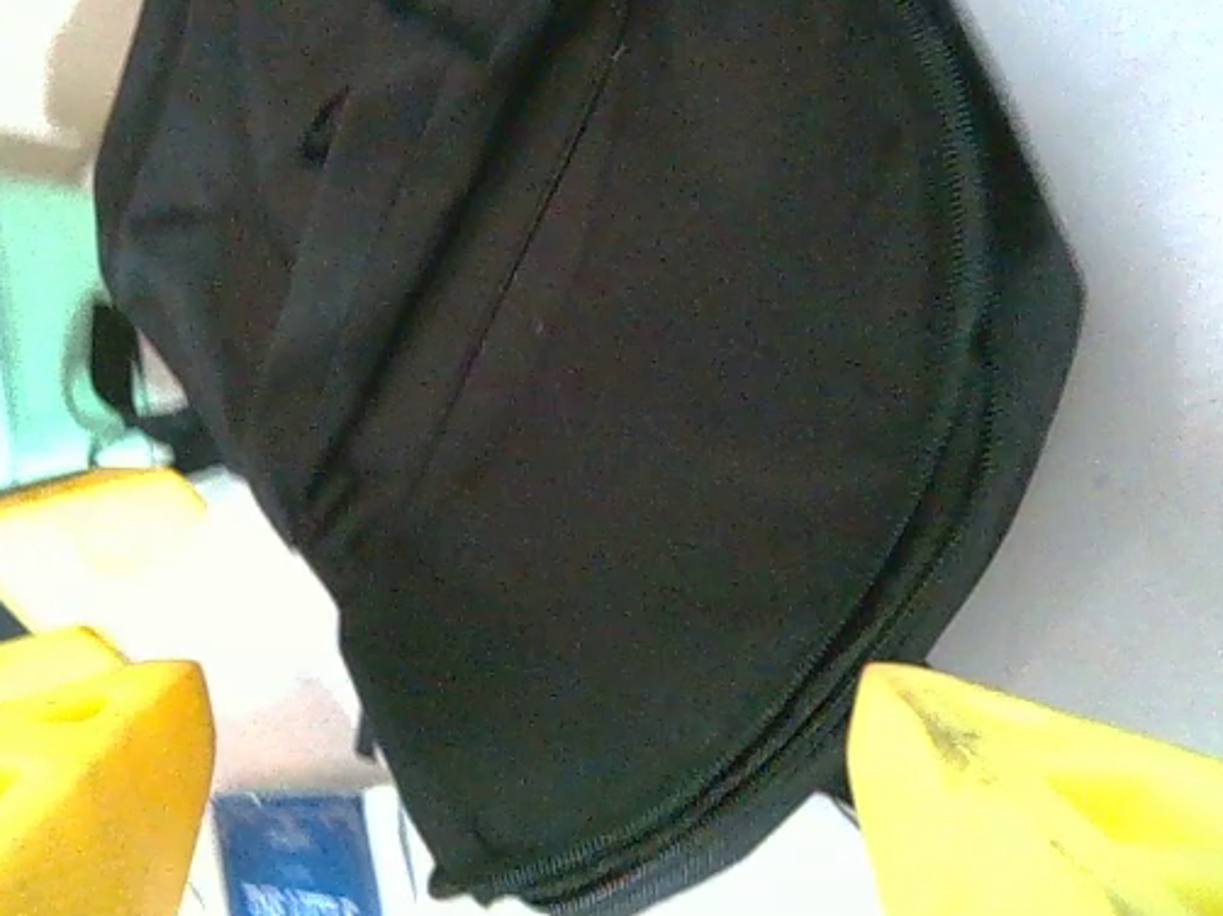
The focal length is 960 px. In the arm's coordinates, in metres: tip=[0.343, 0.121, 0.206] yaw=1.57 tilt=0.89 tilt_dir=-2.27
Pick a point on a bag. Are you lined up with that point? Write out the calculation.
Bag: at (598, 344)
Where the gripper would land, going straight down: (931, 585)
Gap right in the picture ≈ -0.103 m
Gap up in the picture ≈ 0.051 m
Picture right, in the arm's axes = (cos(yaw), sin(yaw)) = (cos(1.57), sin(1.57)) = (0.001, 1.000)
Picture up, in the arm's axes = (-sin(yaw), cos(yaw)) = (-1.000, 0.001)
Move = gap right × picture right + gap up × picture up = -0.103 × (0.001, 1.000) + 0.051 × (-1.000, 0.001) = (-0.051, -0.103) m
Goal = tip + move = (0.343, 0.121) + (-0.051, -0.103) = (0.292, 0.018) m
Distance to move = √((-0.051)² + (-0.103)²) = 0.115 m
Lined up (within 0.02 m)? 0.115 ≥ 0.02, so no
